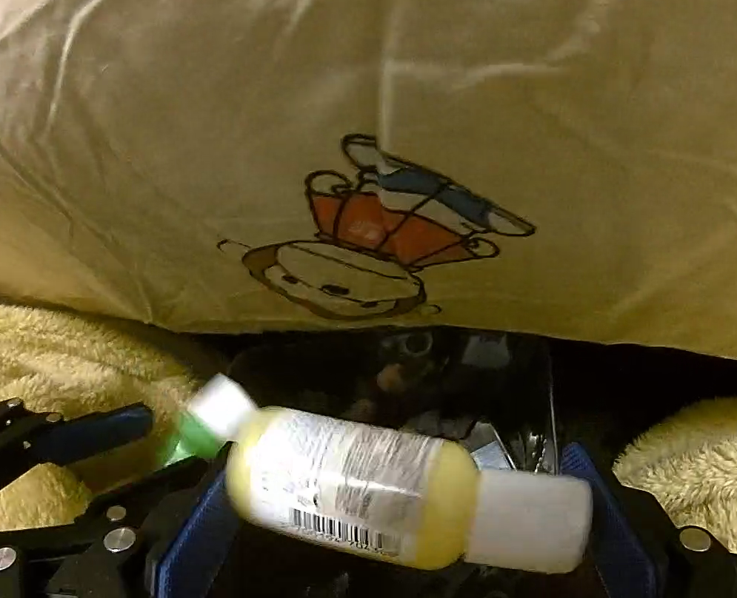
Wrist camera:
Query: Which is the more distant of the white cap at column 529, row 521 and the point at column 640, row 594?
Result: The white cap at column 529, row 521.
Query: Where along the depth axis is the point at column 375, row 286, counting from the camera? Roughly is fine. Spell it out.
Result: Sixteen centimetres.
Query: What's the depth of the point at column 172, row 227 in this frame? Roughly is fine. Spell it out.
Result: Fourteen centimetres.
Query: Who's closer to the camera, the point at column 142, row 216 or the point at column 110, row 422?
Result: The point at column 142, row 216.
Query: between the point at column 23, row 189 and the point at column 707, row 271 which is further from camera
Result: The point at column 23, row 189.
